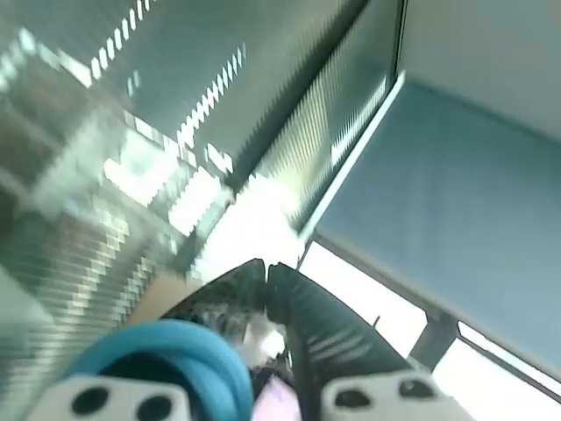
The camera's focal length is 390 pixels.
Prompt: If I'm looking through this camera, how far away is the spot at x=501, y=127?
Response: Maybe 1.67 m.

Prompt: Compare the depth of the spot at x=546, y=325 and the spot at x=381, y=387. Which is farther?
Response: The spot at x=546, y=325 is the more distant one.

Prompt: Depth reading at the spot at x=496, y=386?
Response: About 1.80 m.

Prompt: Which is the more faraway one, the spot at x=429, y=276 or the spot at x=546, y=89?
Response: Farther: the spot at x=429, y=276

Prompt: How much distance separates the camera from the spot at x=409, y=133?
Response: About 1.83 m from the camera.

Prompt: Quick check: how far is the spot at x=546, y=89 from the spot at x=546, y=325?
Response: Around 0.93 m.

